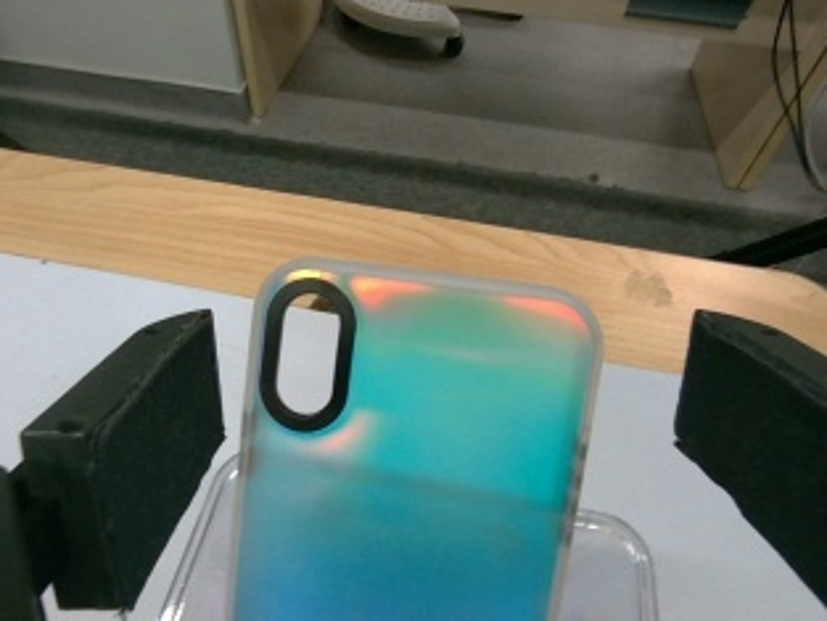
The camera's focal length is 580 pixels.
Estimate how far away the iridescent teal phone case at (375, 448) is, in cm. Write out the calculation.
True size ≈ 7.1 cm
Opposite edges: (244, 436), (581, 467)
Size in pixels = √((581 - 244)² + (467 - 436)²) = 338 px
Distance from the camera = focal length × true size / size in pixels = 580 × 7.1 / 338 = 12.2 cm
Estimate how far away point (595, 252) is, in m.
0.318
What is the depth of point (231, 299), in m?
0.259
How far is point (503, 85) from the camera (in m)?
1.587
